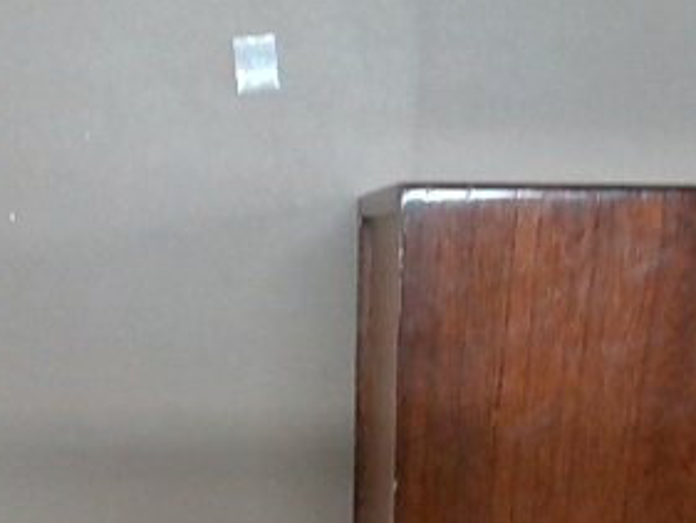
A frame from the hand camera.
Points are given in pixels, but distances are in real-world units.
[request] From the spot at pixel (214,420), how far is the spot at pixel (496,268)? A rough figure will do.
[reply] 0.26 m
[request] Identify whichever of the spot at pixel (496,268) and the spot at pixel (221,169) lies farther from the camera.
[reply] The spot at pixel (221,169)
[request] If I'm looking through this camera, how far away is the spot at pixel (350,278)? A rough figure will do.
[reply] 0.57 m
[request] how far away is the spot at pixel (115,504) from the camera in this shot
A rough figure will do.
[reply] 0.56 m
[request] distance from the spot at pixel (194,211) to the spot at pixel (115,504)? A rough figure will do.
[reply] 0.18 m
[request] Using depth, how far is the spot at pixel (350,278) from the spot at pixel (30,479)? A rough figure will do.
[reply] 0.23 m
